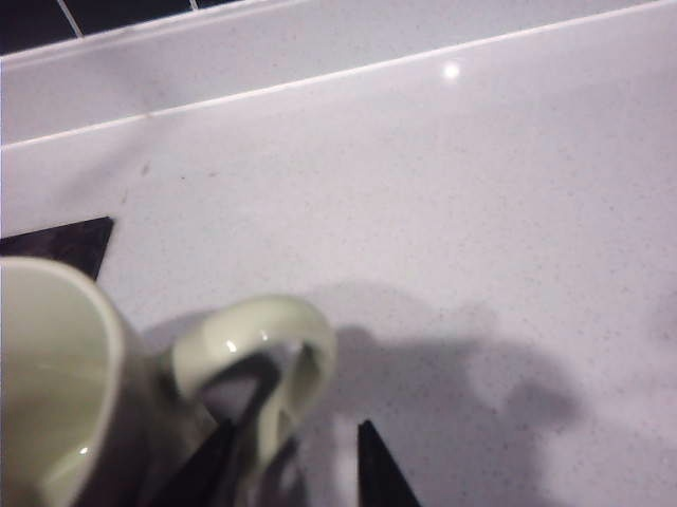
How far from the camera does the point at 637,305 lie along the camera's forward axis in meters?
0.179

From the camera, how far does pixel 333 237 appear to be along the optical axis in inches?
9.10

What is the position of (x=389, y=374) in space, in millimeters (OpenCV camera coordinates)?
(17, 45, 177)

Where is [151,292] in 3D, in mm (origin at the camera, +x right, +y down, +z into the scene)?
(-91, 19, 227)

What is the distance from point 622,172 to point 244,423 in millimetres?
201

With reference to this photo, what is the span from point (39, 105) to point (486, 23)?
1.001 ft

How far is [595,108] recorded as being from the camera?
263 mm

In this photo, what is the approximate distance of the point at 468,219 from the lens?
22.3 centimetres

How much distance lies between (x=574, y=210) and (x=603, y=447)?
0.347ft

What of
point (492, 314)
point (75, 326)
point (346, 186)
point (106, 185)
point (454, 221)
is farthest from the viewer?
point (106, 185)

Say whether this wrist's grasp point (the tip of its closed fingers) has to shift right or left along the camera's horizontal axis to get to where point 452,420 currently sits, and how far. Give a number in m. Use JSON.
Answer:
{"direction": "right", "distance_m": 0.045}

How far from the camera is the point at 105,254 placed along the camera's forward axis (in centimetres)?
25.1

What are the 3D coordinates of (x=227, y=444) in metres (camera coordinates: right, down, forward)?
(-0.022, 0.037, 0.093)

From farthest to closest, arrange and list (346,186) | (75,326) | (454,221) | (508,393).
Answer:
(346,186) > (454,221) > (508,393) > (75,326)

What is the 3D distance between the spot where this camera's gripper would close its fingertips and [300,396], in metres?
0.031

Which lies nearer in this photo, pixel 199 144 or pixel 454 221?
pixel 454 221

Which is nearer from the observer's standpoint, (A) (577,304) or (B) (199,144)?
(A) (577,304)

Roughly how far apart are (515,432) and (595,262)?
81 mm

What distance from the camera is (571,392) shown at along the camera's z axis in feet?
0.531

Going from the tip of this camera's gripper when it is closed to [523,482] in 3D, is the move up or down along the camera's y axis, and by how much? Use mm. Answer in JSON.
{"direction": "down", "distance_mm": 33}

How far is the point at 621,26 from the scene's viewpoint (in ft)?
1.033

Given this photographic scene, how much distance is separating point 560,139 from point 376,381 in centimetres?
16.3

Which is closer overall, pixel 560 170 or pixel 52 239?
pixel 560 170

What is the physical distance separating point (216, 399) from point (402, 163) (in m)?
0.152

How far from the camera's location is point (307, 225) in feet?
0.786

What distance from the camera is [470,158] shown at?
252 millimetres

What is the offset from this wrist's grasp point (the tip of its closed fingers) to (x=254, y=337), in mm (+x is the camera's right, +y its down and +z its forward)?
(-10, -19, 6)
